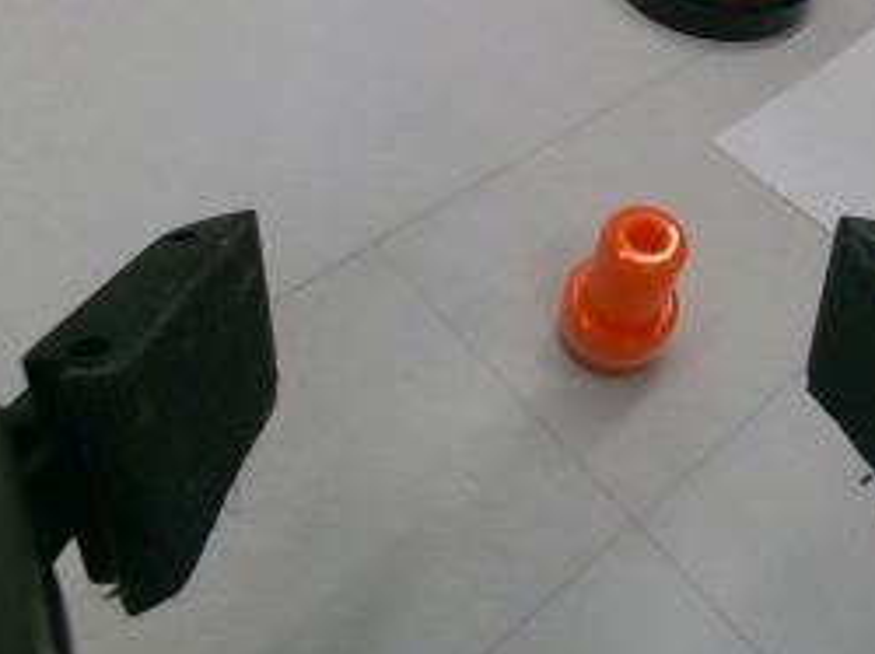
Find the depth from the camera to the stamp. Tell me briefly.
0.158 m from the camera.
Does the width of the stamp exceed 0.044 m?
No.
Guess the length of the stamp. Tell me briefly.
0.039 m or so.
